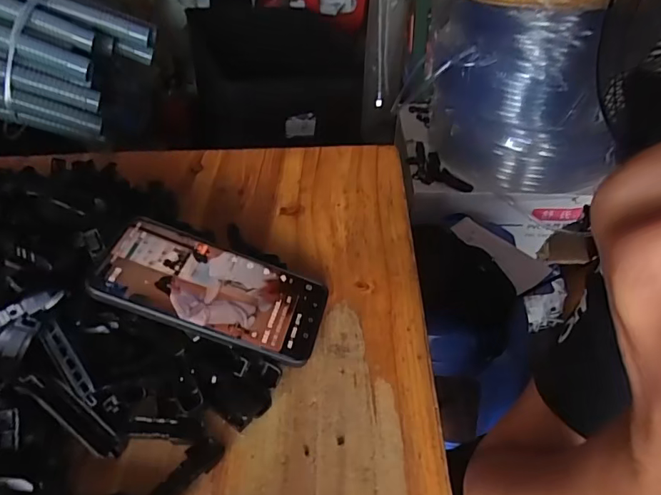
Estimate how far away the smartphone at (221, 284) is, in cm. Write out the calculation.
Opposite edges: (105, 255), (319, 331)
Actual span across the line of sight ≈ 17.2 cm
Apparent span = sqrt((319 - 105)^2 + (331 - 255)^2) = 227 px
Focal length ≈ 470 px
Depth = focal length * actual span / apparent span = 470 * 17.2 / 227 = 35.6 cm
